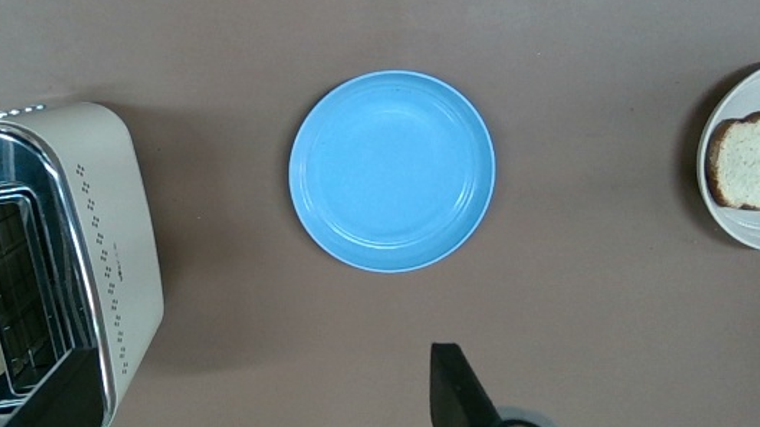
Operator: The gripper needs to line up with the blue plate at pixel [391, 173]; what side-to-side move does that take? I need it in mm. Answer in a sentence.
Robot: My estimate is 95 millimeters to the right.
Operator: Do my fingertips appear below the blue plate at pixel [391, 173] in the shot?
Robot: Yes.
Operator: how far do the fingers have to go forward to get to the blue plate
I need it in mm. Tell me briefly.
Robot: The blue plate: 387 millimeters.
